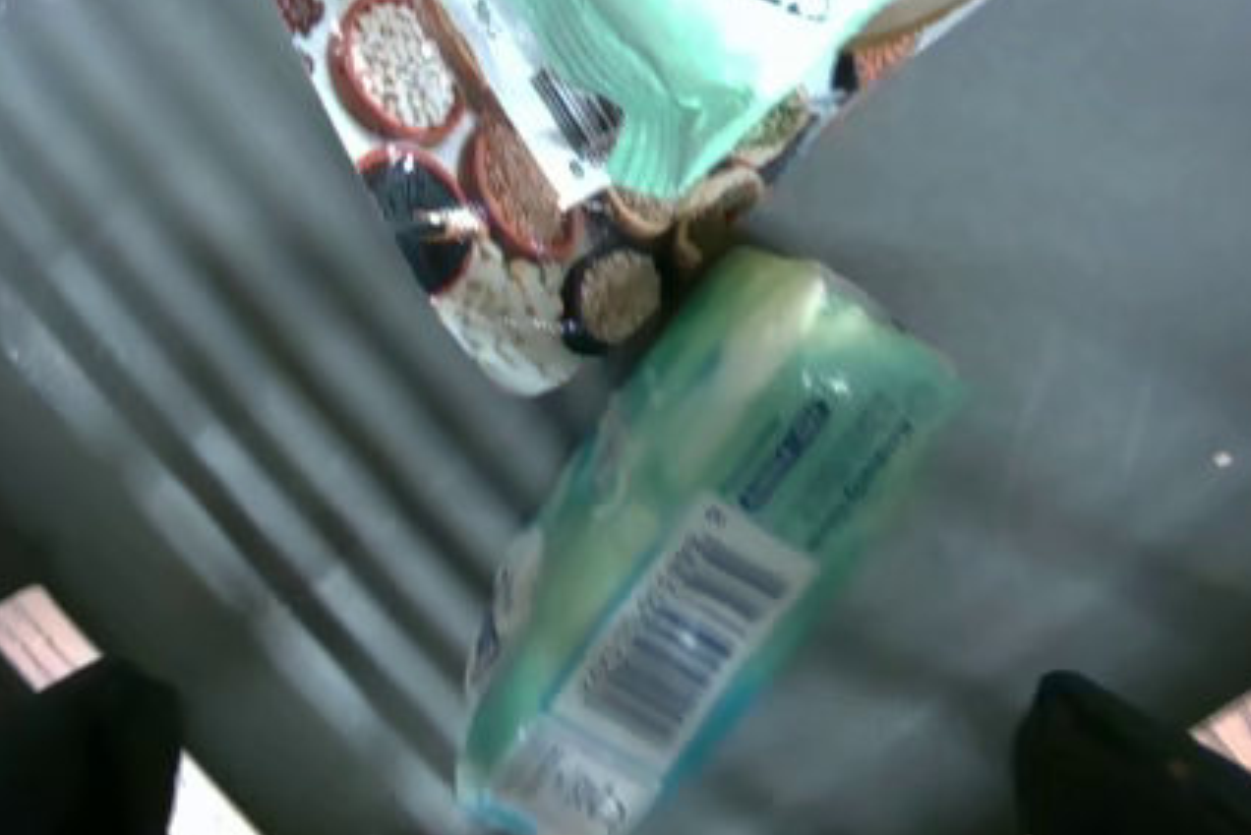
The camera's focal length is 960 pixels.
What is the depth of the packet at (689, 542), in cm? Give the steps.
True span ≈ 7.5 cm
Edges: (479, 816), (870, 309)
Span in the image = √((870 − 479)² + (816 − 309)²) = 640 px
Depth = focal length × true span ÷ span in the image = 960 × 7.5 ÷ 640 = 11.2 cm
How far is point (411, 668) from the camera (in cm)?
17.0
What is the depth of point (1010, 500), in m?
0.157
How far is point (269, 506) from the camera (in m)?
0.167
